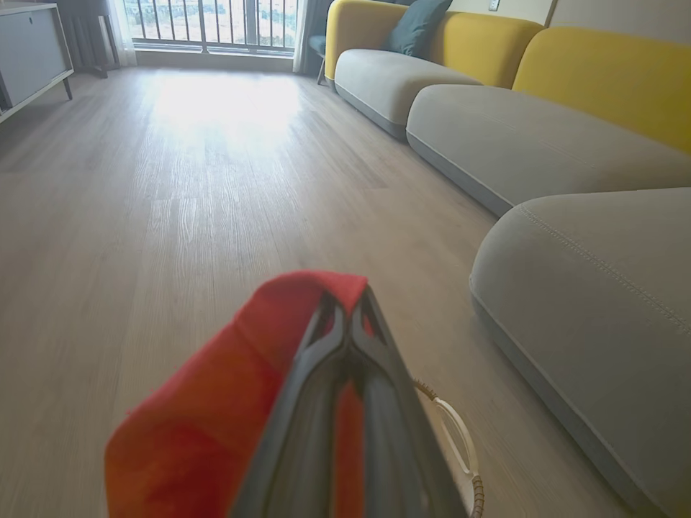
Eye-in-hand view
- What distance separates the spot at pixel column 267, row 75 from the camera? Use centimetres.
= 310.1
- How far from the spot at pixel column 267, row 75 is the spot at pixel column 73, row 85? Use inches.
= 57.3
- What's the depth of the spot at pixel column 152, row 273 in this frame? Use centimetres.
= 93.0
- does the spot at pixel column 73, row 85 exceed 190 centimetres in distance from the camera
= yes
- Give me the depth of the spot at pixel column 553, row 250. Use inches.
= 23.4
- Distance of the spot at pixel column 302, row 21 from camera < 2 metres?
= no
